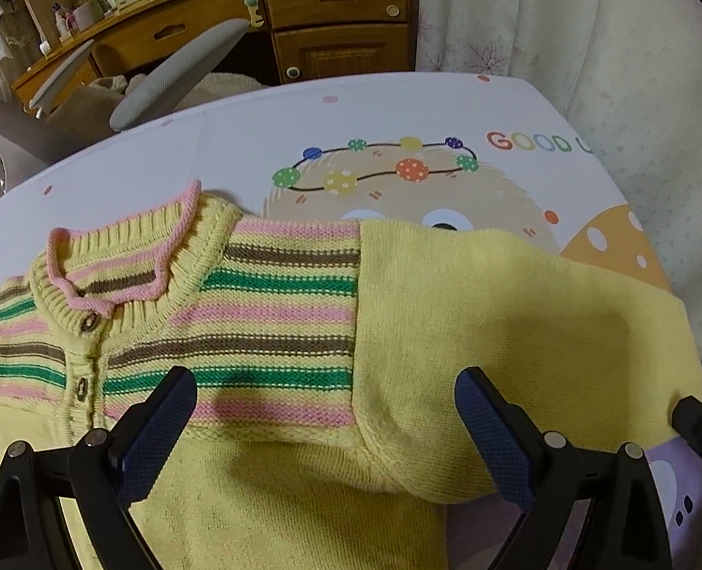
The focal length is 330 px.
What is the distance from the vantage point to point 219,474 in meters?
0.11

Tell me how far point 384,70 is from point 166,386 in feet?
2.90

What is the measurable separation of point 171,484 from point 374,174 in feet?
0.63

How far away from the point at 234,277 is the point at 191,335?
3.4 cm

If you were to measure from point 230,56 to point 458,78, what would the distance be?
675 millimetres

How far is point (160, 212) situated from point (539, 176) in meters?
0.24

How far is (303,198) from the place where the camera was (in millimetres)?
177

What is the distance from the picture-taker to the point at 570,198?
176mm

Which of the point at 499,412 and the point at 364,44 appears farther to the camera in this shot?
the point at 364,44

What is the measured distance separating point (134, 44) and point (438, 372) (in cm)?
95.2

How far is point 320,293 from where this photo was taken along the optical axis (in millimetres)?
137

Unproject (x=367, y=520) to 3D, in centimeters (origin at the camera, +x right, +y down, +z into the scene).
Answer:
(0.8, 8.8, 9.8)

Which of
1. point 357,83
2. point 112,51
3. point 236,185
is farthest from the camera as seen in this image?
point 112,51

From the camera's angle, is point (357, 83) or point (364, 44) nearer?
point (357, 83)

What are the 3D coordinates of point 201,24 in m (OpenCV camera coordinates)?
(-0.340, -0.628, 0.526)

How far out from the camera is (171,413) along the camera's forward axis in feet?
0.28

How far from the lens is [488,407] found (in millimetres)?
88

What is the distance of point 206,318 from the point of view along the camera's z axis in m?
0.14

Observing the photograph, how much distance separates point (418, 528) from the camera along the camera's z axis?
0.311ft

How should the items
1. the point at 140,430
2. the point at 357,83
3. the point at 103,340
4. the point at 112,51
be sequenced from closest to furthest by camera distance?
1. the point at 140,430
2. the point at 103,340
3. the point at 357,83
4. the point at 112,51

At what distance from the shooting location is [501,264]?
14.1 cm

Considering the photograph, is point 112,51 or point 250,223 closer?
point 250,223

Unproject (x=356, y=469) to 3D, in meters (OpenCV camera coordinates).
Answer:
(0.003, 0.068, 0.107)
